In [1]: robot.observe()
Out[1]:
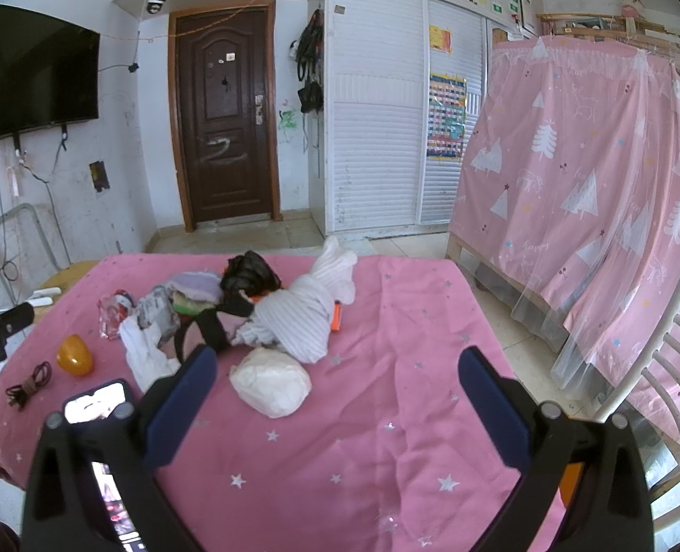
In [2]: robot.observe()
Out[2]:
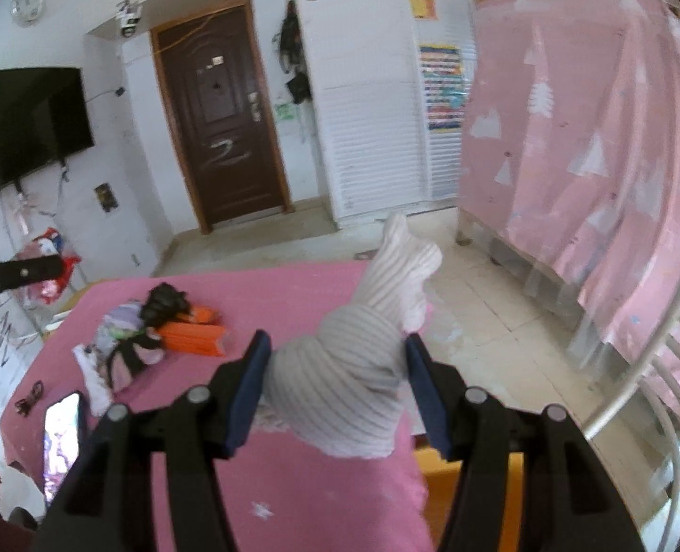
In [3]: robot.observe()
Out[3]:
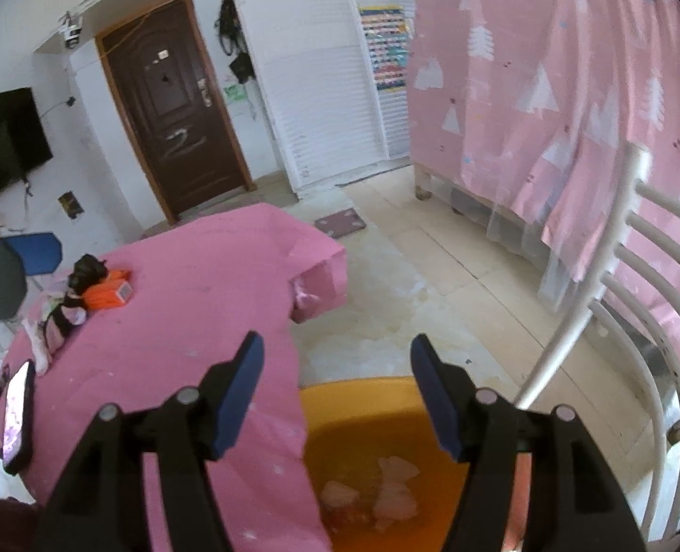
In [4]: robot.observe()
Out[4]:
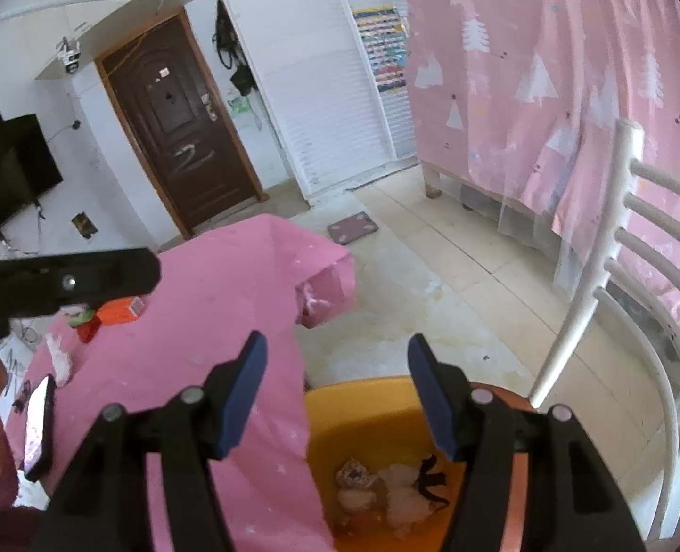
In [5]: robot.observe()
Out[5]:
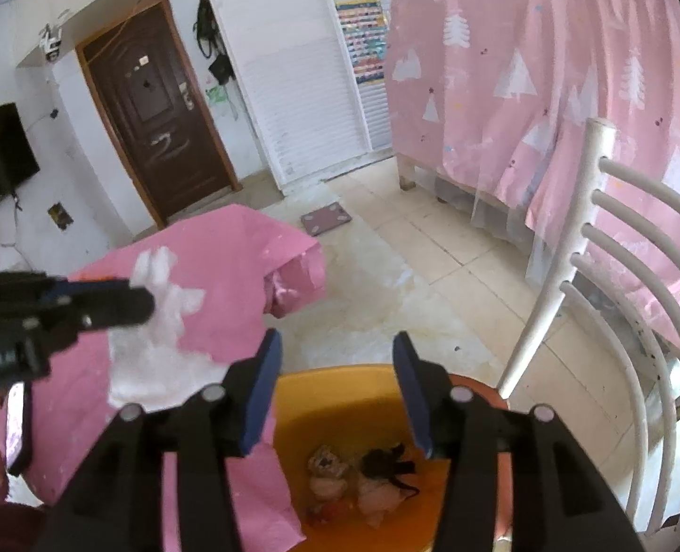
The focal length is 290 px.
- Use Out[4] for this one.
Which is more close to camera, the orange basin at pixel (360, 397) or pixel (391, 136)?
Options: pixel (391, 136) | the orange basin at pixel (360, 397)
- the orange basin at pixel (360, 397)
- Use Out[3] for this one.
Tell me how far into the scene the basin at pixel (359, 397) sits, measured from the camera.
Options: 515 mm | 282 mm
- 282 mm
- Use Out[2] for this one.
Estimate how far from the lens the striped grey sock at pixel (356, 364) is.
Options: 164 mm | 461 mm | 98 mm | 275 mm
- 98 mm
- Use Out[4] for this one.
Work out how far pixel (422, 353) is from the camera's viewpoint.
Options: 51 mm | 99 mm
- 99 mm
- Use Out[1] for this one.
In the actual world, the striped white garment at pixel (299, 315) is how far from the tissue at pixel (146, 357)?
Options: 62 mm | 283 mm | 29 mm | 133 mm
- 133 mm
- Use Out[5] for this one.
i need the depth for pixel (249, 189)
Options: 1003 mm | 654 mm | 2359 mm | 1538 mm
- 2359 mm
